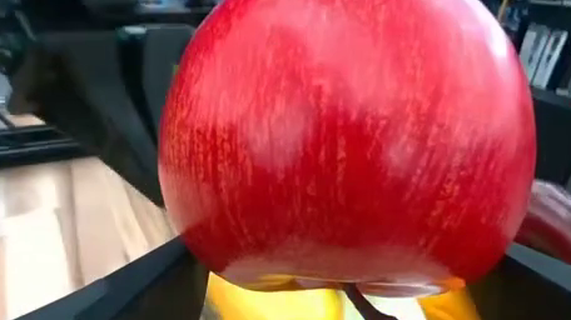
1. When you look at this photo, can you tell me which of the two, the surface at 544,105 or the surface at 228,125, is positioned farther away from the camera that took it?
The surface at 544,105
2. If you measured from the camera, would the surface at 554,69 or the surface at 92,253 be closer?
The surface at 92,253
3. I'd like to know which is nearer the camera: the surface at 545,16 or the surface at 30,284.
The surface at 30,284
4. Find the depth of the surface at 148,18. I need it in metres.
0.189 m
